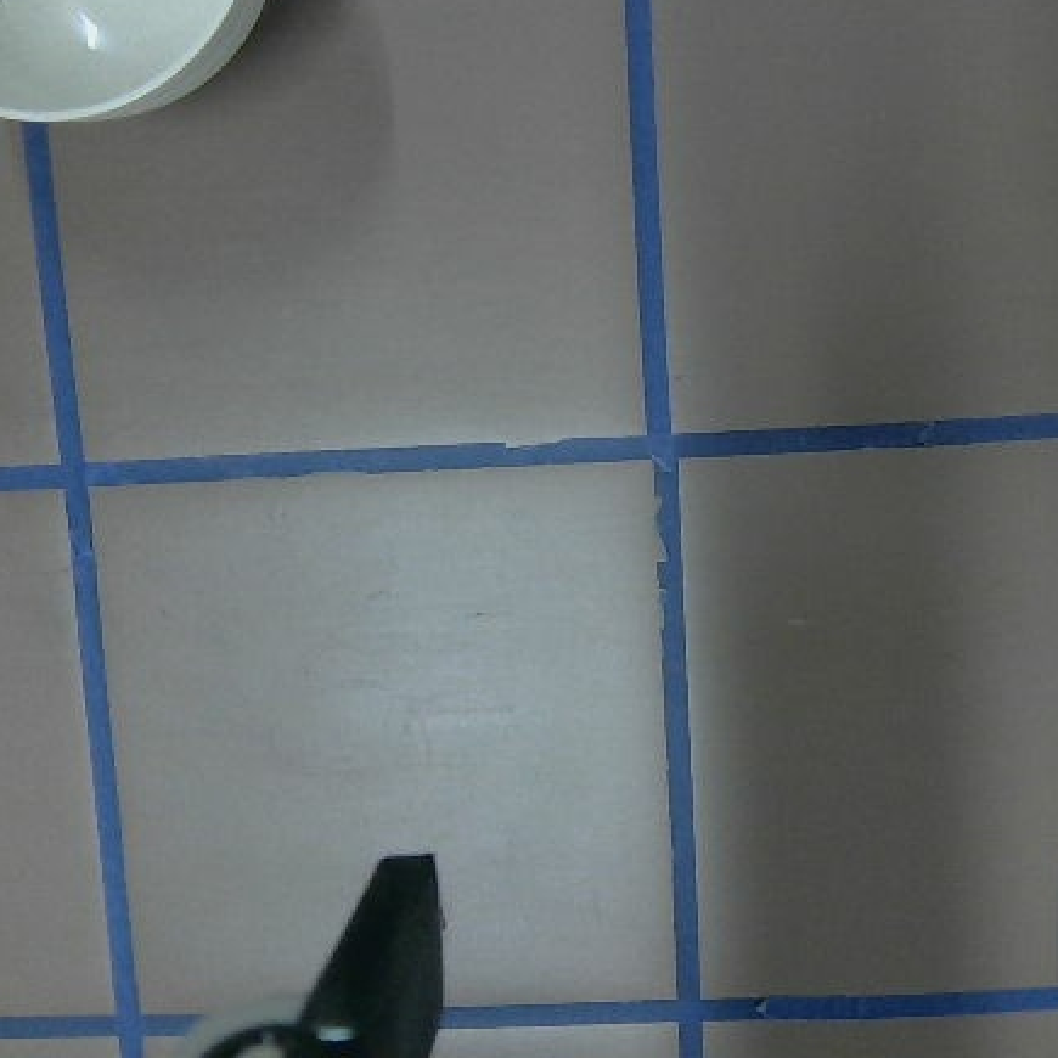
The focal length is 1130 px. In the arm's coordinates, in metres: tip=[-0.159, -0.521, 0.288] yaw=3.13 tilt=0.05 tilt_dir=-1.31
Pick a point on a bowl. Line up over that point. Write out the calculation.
Bowl: at (37, 6)
Going straight down, the gripper lands at: (705, 571)
Error right in the picture ≈ -0.253 m
Error up in the picture ≈ 0.228 m
Picture right, in the arm's axes = (cos(yaw), sin(yaw)) = (cos(3.13), sin(3.13)) = (-1.000, 0.012)
Picture up, in the arm's axes = (-sin(yaw), cos(yaw)) = (-0.012, -1.000)
Move = error right × picture right + error up × picture up = -0.253 × (-1.000, 0.012) + 0.228 × (-0.012, -1.000) = (0.250, -0.231) m
Goal = tip + move = (-0.159, -0.521) + (0.250, -0.231) = (0.091, -0.752) m
Length of the move = √(0.250² + (-0.231)²) = 0.340 m
Lined up already (within 0.02 m)? 0.340 ≥ 0.02, so no
